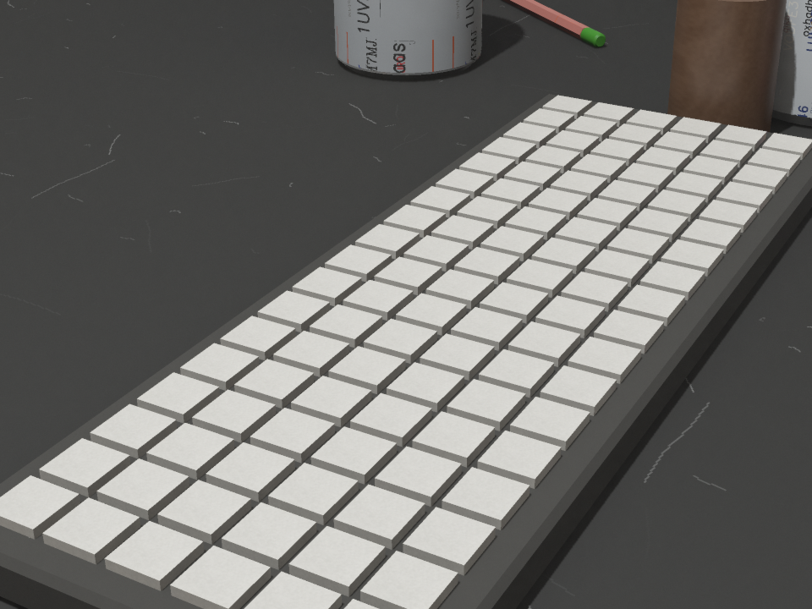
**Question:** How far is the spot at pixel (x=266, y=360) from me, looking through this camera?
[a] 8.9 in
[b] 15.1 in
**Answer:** b

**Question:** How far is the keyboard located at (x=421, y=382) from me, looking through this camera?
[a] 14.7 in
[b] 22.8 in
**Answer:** a

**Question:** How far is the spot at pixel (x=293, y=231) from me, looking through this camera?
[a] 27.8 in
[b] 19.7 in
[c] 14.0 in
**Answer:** b

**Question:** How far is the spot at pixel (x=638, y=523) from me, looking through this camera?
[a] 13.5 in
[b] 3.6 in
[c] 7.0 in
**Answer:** a

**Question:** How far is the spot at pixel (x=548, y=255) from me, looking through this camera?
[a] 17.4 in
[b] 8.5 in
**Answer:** a

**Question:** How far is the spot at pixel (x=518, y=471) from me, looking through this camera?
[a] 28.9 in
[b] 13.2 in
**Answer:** b

